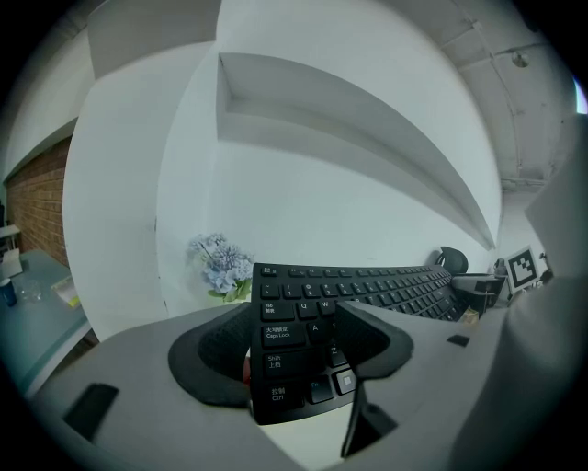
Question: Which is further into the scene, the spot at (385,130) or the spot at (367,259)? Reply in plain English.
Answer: the spot at (367,259)

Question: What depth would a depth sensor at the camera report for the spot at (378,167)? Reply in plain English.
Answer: Roughly 429 mm from the viewpoint.

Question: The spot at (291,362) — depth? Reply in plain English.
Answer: Close to 68 mm.

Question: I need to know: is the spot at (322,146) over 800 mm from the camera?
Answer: no

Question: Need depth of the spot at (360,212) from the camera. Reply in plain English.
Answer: It's roughly 444 mm from the lens.

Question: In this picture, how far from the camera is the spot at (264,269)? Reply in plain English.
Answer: Its depth is about 109 mm.

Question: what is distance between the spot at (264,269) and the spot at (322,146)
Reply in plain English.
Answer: About 405 mm apart.

